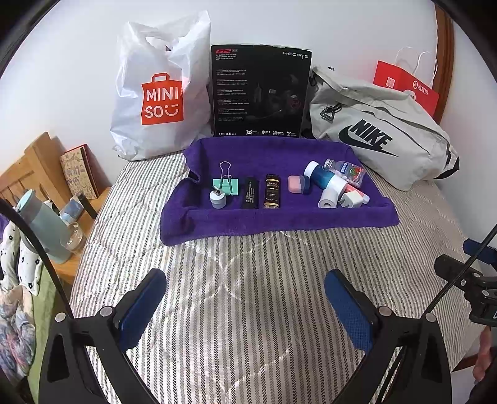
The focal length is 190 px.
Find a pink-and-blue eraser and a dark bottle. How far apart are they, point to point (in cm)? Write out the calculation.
Pink-and-blue eraser: pixel (297, 184), depth ≈ 30.2 cm
Dark bottle: pixel (272, 190), depth ≈ 30.0 cm
Gap in the image plane ≈ 4.5 cm
Depth gap = 30.2 − 30.0 = 0.2 cm
Straight-line distance = √(gap in the image plane² + depth gap²) = √(4.5² + 0.2²) = 4.5 cm
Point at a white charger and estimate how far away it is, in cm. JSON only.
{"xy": [353, 199], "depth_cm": 27.2}
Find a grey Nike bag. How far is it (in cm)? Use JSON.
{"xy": [379, 130], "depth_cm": 30.3}
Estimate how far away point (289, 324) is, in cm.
18.6
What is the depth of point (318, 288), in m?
0.213
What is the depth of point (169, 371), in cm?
14.5
